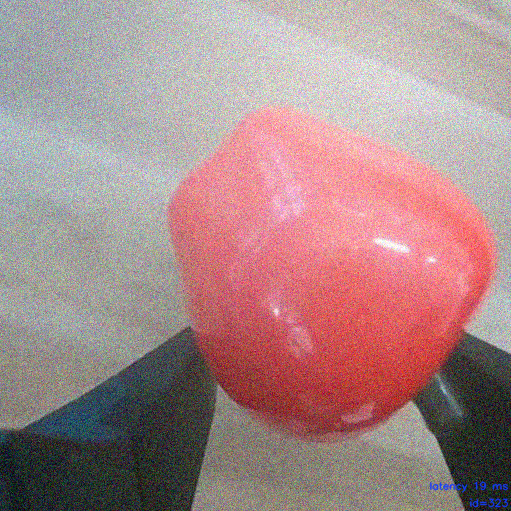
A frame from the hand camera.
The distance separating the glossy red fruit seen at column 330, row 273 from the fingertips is 4 centimeters.
